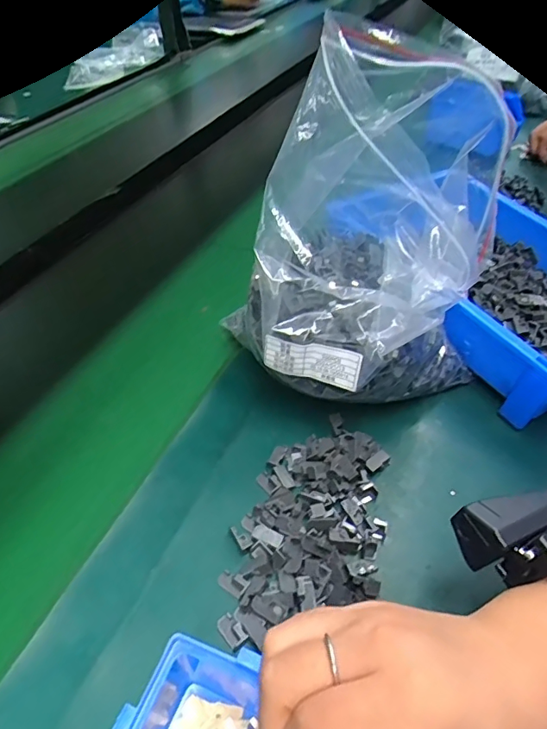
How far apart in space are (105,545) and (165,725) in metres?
0.115

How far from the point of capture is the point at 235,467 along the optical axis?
0.386m

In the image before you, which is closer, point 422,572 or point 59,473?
point 422,572

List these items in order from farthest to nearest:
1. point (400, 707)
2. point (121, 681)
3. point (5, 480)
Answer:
point (5, 480) → point (121, 681) → point (400, 707)

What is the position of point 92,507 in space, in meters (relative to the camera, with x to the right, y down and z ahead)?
(-0.140, 0.111, 0.376)

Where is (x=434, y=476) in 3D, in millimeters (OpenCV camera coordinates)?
(131, 91, 394)

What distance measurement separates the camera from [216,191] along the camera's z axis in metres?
1.304

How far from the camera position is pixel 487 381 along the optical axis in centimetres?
44.5

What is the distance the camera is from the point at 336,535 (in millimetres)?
338

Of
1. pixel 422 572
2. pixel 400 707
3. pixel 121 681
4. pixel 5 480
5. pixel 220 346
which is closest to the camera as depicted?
pixel 400 707

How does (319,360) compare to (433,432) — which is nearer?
(319,360)

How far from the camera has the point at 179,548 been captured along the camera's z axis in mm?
341

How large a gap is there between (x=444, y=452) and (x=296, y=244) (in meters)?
0.218

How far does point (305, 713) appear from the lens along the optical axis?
16.7 centimetres

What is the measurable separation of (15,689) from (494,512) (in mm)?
287

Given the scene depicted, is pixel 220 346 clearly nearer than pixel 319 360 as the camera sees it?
No

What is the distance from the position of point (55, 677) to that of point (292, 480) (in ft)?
0.623

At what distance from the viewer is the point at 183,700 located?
276 mm

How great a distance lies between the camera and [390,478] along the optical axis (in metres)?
0.387

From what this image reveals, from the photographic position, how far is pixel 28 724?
10.50 inches

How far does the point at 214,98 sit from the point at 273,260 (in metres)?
1.621

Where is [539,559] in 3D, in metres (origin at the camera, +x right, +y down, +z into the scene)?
(0.137, 0.100, 0.249)

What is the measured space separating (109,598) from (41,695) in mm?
59
